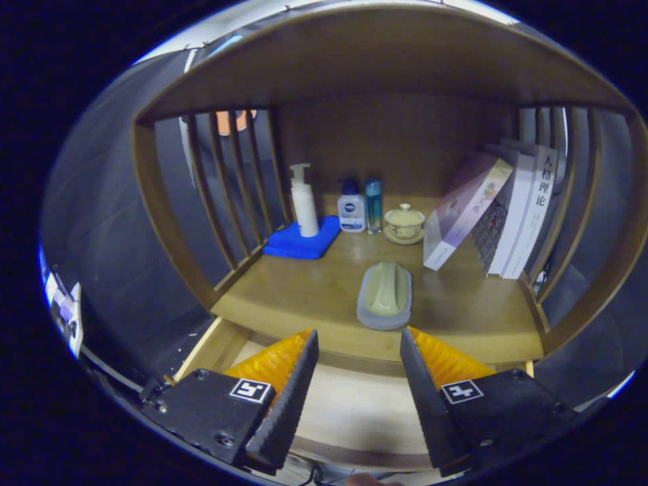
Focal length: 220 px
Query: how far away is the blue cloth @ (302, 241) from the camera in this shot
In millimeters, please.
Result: approximately 439 millimetres
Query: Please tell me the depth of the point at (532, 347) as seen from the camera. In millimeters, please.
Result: approximately 145 millimetres
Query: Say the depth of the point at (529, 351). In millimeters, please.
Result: approximately 143 millimetres
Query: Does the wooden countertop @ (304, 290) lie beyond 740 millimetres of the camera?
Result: no
